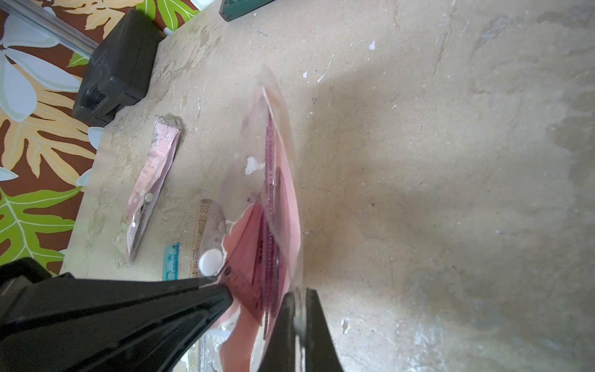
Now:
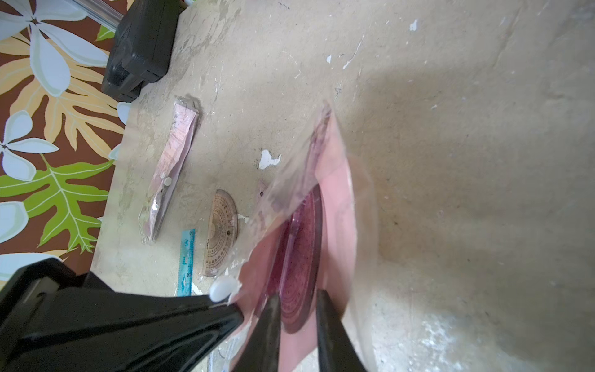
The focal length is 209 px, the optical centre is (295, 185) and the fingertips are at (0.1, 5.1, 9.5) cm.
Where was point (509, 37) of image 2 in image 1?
[442, 52]
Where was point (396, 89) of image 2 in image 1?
[363, 95]
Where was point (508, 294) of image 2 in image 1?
[467, 247]
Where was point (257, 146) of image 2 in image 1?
[243, 154]
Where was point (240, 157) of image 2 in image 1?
[225, 166]
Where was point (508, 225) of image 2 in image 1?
[460, 192]
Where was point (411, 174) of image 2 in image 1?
[381, 161]
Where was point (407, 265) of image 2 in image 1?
[385, 239]
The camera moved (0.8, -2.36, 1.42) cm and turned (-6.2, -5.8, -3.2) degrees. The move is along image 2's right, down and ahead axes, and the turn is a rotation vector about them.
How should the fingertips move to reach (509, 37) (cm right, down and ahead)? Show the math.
Same point in image 1: (442, 52)
Lens distortion: small, but non-square pixels can throw off triangulation
Depth ≈ 12.5 cm
Right of the camera ≈ 12.8 cm
Down from the camera ≈ -8.3 cm
From the fingertips = (right, down, depth) − fingertips = (12.8, -8.3, 12.5) − (0.1, 5.1, 9.5) = (12.7, -13.4, 3.0) cm
Is that point where the fingertips would close? no
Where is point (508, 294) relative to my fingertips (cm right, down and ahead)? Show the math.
Same point in image 1: (467, 247)
Lens distortion: small
Corrected for the turn = (467, 247) rotated by (6.2, 5.8, 3.2) degrees = (496, 238)
Disparity in y = 238 − 294 = -56 px
Pixels from centre = 238 − 185 = 53 px
Depth = (focal length × move down − pixels from centre × move ahead) / disparity = (209 × (-2.36) − 53 × 1.42) / (-56) = (-493.24 − 75.26) / (-56) = -568.5 / (-56) = 10.2 cm
Right of the camera ≈ 10.4 cm
Down from the camera ≈ 4.9 cm
From the fingertips = (right, down, depth) − fingertips = (10.4, 4.9, 10.2) − (0.1, 5.1, 9.5) = (10.3, -0.2, 0.7) cm
Is that point where the fingertips would close? no
